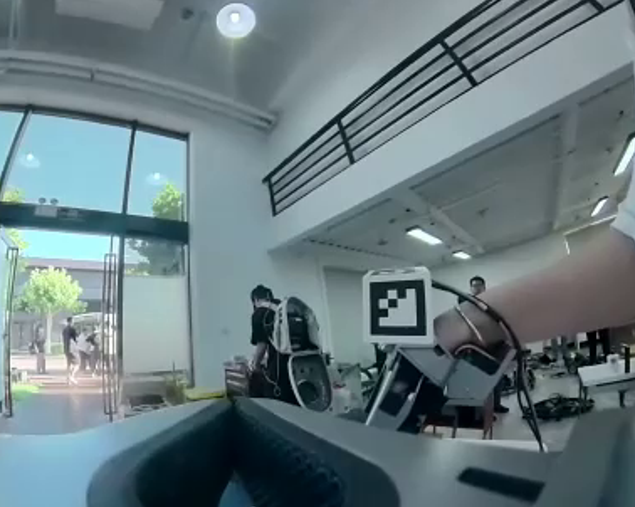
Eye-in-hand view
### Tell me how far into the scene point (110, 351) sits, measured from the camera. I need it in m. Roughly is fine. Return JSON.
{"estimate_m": 2.4}

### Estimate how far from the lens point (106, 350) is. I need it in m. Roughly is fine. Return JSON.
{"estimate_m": 2.4}

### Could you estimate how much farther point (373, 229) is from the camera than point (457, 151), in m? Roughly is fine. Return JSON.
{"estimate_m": 2.3}

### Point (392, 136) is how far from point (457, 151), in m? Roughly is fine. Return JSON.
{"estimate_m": 0.9}

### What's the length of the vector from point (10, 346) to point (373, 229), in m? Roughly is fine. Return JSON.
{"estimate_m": 6.1}

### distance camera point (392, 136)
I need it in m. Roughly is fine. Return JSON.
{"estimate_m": 3.3}

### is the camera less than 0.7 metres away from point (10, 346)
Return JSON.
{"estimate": false}

